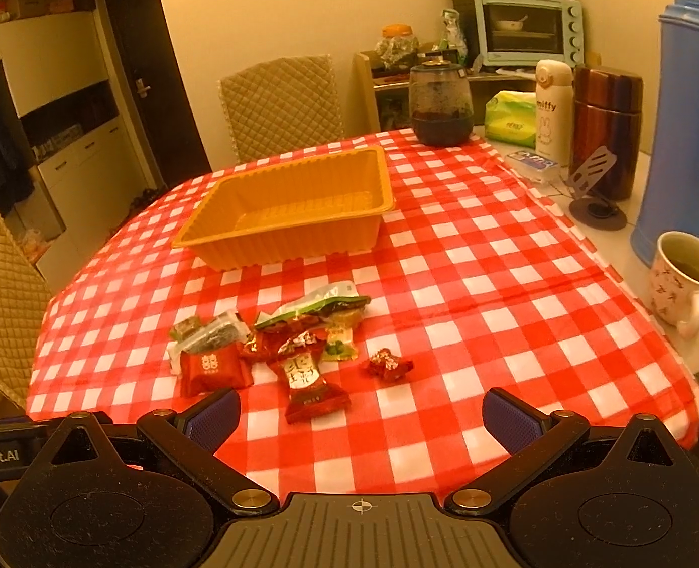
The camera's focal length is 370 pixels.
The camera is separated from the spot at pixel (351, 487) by twenty-three centimetres.
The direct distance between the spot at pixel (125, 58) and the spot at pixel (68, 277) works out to two hundred one centimetres.
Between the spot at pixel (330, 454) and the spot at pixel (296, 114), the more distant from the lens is the spot at pixel (296, 114).
